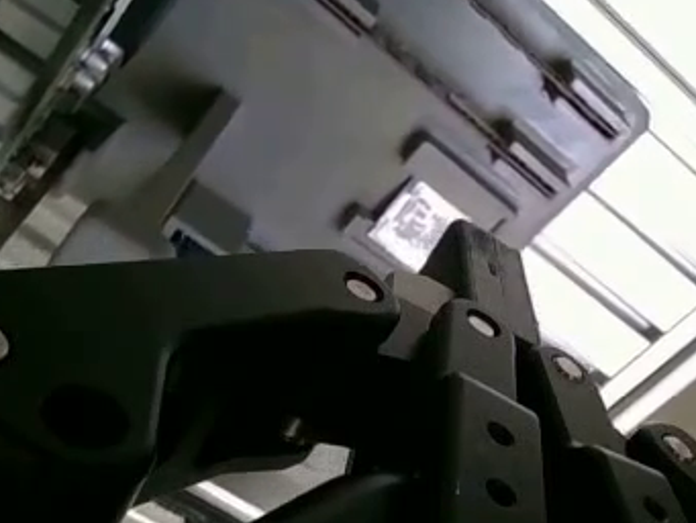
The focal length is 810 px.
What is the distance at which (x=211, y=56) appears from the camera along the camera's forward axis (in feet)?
1.164

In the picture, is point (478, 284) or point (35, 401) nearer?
point (35, 401)

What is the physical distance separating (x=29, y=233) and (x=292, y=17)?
176 mm

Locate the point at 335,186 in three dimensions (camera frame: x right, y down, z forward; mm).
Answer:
(-5, -34, 378)

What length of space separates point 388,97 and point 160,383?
0.940 feet

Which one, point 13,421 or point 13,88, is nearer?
point 13,421

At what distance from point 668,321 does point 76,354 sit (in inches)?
14.90

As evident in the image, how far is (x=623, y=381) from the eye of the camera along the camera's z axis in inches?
16.77

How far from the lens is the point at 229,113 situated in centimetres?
35.3

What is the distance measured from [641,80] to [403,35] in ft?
0.350

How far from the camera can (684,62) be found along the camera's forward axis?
339 millimetres

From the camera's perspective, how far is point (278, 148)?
0.372 m

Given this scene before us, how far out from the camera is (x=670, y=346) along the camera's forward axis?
0.413 metres

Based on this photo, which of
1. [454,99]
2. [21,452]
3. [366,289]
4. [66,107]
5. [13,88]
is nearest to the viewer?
[21,452]

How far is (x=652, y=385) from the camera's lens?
42.6cm

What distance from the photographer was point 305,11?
0.341 metres

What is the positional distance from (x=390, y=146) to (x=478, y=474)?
11.59 inches

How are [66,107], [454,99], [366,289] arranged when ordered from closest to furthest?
[366,289] → [66,107] → [454,99]

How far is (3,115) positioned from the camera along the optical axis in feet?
1.268

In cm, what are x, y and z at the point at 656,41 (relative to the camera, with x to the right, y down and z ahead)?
(13.2, -9.4, 33.7)

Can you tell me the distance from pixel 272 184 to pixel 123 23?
118 mm

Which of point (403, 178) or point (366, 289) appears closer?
point (366, 289)

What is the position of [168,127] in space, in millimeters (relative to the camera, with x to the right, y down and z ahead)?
(-79, -59, 373)
